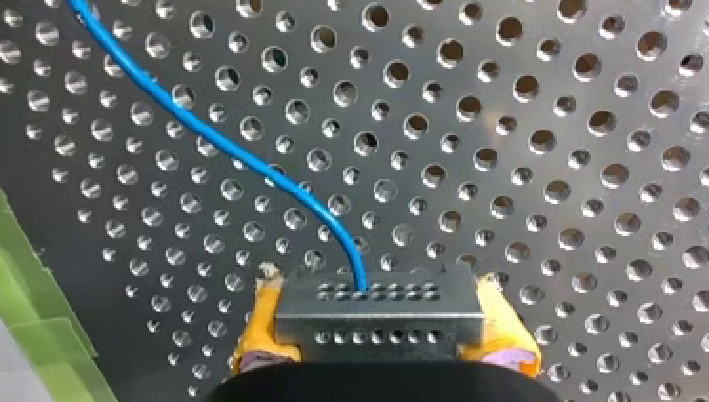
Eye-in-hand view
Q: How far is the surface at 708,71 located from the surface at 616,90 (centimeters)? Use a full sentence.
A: Measured point to point, the surface at 708,71 and the surface at 616,90 are 2.8 cm apart.
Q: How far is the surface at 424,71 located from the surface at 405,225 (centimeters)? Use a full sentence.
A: Measured point to point, the surface at 424,71 and the surface at 405,225 are 6.2 cm apart.
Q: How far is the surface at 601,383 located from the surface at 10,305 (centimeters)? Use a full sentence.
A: Measured point to point, the surface at 601,383 and the surface at 10,305 are 27.8 cm apart.
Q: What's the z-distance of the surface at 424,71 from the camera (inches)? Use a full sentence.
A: Along the camera's viewing axis, the surface at 424,71 is 8.0 in out.
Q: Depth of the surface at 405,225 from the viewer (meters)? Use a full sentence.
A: The surface at 405,225 lies at roughly 0.229 m from the camera.
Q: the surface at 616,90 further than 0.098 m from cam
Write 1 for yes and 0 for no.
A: 1
